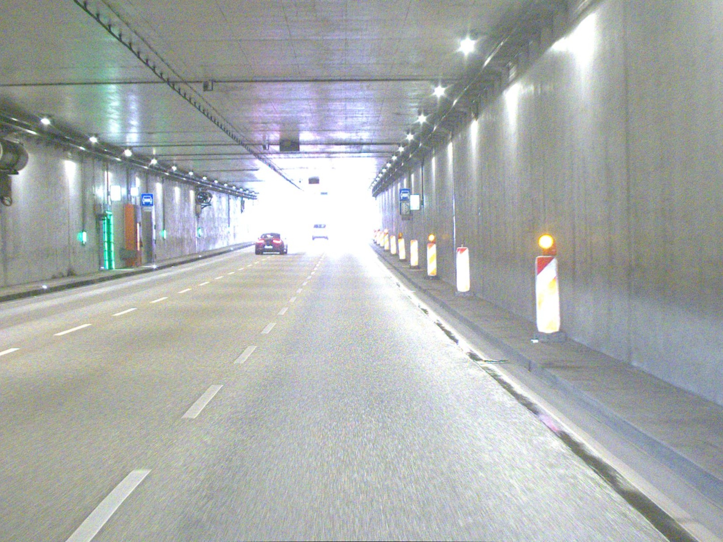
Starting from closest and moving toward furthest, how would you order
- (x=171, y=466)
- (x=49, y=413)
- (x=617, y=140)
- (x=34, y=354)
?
1. (x=171, y=466)
2. (x=49, y=413)
3. (x=617, y=140)
4. (x=34, y=354)

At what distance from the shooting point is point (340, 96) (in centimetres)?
4039

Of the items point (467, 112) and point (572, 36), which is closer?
point (572, 36)

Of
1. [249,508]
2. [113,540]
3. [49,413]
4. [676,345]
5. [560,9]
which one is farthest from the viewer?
[560,9]

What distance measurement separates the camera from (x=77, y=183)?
51830 mm

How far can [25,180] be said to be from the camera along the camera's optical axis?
42.2 m

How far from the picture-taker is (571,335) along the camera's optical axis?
21.0 metres

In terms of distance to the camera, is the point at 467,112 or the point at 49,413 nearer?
the point at 49,413

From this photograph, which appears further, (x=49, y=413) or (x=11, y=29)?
(x=11, y=29)

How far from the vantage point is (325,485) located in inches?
380

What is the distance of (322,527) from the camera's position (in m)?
8.27

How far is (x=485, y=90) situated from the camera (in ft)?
109

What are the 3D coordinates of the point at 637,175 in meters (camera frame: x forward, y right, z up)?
(17.05, 3.04, 1.04)

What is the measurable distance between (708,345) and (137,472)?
5.73m

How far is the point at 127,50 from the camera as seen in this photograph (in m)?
30.2

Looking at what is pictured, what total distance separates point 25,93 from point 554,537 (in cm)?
3270

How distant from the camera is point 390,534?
26.4 ft

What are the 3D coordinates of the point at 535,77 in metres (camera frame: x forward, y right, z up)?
(26.79, 3.02, 3.33)

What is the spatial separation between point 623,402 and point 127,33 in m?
16.6

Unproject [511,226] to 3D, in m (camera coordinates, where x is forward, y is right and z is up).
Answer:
(31.40, 3.05, 0.90)

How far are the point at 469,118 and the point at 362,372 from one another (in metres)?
23.6

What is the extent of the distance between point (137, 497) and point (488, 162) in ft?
93.0

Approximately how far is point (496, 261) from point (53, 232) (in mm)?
17909
